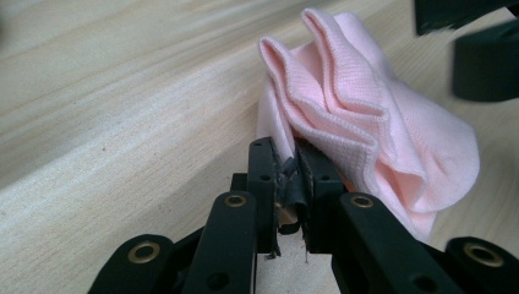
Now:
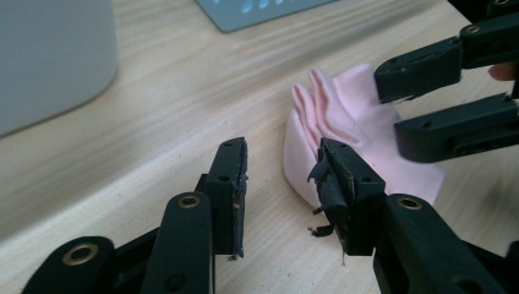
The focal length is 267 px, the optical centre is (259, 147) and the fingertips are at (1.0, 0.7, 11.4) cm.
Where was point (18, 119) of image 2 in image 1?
out of view
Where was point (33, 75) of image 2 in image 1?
out of view
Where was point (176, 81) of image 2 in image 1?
[102, 45]
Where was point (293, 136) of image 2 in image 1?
[267, 118]
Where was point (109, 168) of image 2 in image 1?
out of view
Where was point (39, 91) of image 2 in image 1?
out of view
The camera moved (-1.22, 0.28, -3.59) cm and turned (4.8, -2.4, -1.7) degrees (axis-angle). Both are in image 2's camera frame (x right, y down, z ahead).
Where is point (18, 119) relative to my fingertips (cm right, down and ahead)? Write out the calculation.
In image 1: out of view, so can't triangulate
Depth by eye ≈ 11.2 cm
Right of the camera = (x - centre x) × depth / focal length = (18 - 259) × 11.2 / 267 = -10.1 cm
Down from the camera = (y - centre y) × depth / focal length = (119 - 147) × 11.2 / 267 = -1.2 cm
Offset = (right, down, depth) - fingertips = (-10.1, -1.2, 11.2) - (1.0, 0.7, 11.4) = (-11.1, -1.9, -0.2) cm
Would the fingertips close on that exact spot? no
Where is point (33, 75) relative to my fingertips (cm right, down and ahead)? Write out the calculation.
In image 1: out of view, so can't triangulate
Depth by eye ≈ 9.8 cm
Right of the camera = (x - centre x) × depth / focal length = (33 - 259) × 9.8 / 267 = -8.3 cm
Down from the camera = (y - centre y) × depth / focal length = (75 - 147) × 9.8 / 267 = -2.6 cm
Offset = (right, down, depth) - fingertips = (-8.3, -2.6, 9.8) - (1.0, 0.7, 11.4) = (-9.3, -3.3, -1.6) cm
Would the fingertips close on that exact spot? no
